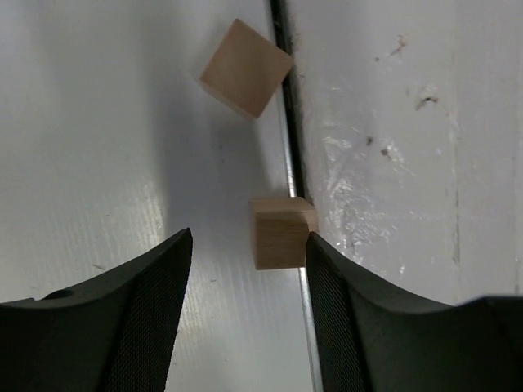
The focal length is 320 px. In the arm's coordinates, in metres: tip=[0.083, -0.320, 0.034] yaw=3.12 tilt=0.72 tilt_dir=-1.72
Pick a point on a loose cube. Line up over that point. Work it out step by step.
Loose cube: at (280, 233)
Spot straight below the gripper: (245, 225)
Error right in the picture ~ 0.016 m
Error up in the picture ~ 0.000 m
Picture right, in the arm's axes = (cos(yaw), sin(yaw)) = (cos(3.12), sin(3.12)) = (-1.000, 0.022)
Picture up, in the arm's axes = (-sin(yaw), cos(yaw)) = (-0.022, -1.000)
Move = error right * picture right + error up * picture up = 0.016 * (-1.000, 0.022) + 0.000 * (-0.022, -1.000) = (-0.016, 0.000) m
Goal = tip + move = (0.083, -0.320) + (-0.016, 0.000) = (0.067, -0.320) m
Length of the move = sqrt((-0.016)**2 + 0.000**2) = 0.016 m
Lined up already (within 0.02 m)? 0.016 < 0.02, so yes
